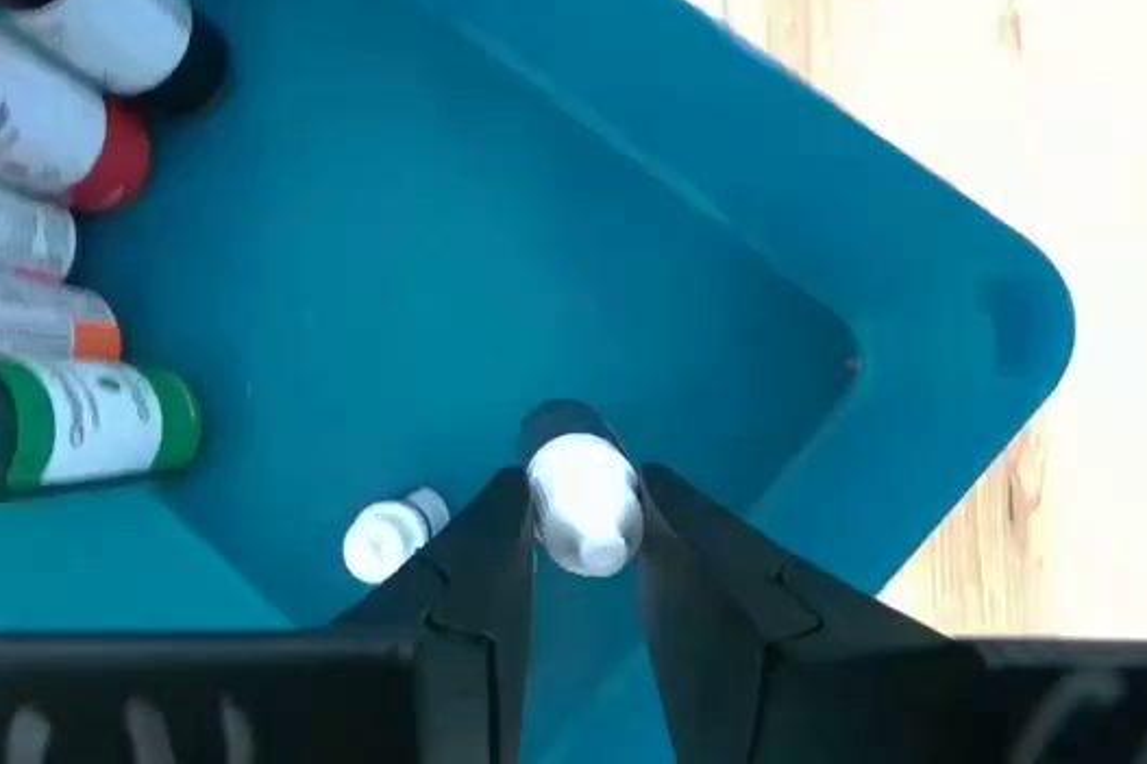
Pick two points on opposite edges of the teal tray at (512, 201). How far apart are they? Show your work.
Physical span ≈ 23.6 cm
Edge pixels: (114, 305), (1067, 298)
Span in pixels = √((1067 - 114)² + (305 - 298)²) = 953 px
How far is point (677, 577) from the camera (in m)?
0.085
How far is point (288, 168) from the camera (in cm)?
20.9
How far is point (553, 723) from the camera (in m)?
0.191
